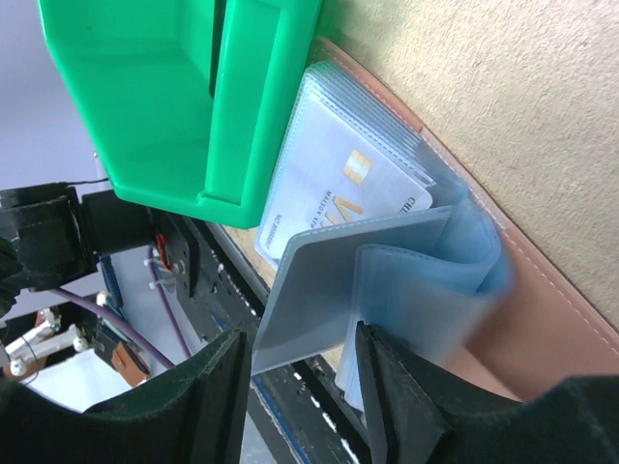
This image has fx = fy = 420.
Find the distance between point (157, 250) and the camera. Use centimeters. 47.0 centimeters from the camera.
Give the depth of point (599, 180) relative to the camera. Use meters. It's roughly 0.102 meters from the lens.
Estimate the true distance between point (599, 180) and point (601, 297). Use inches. Roughly 1.2 inches.
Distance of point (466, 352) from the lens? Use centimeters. I'd estimate 14.2 centimeters.
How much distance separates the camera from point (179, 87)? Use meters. It's roughly 0.255 meters from the lens.
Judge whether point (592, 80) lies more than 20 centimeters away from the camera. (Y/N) N
